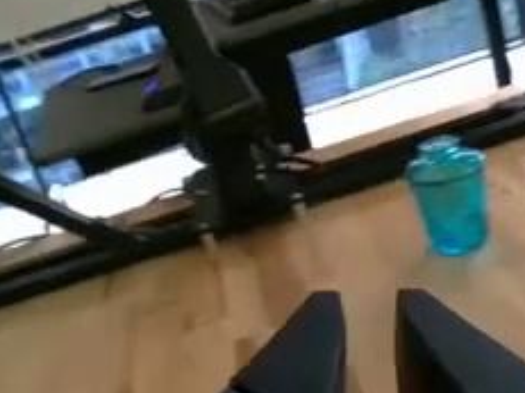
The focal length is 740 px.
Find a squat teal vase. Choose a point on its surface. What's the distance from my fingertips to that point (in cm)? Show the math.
Where the fingertips would meet: pixel (373, 319), depth ≈ 10.9 cm
Squat teal vase: pixel (448, 203), depth ≈ 64.1 cm
Forward = object depth − fingertip depth = 64.1 − 10.9 = 53.2 cm
Right of the fingertips ≈ 11.7 cm
Down from the fingertips ≈ -1.1 cm
Distance = √(forward² + right² + down²) = √(53.2² + 11.7² + (-1.1)²) = 54.5 cm
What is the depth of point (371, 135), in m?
0.994
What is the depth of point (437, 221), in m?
0.654
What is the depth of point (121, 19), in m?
3.496
